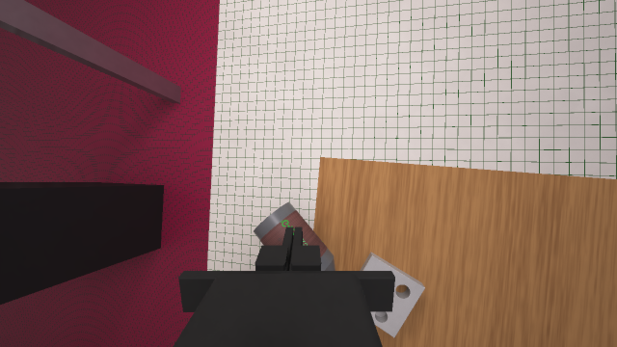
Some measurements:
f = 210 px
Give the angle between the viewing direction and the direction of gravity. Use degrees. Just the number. 11
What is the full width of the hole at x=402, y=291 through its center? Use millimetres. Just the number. 18
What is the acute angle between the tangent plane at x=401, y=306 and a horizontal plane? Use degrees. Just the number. 0
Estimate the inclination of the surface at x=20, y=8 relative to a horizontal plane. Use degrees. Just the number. 90
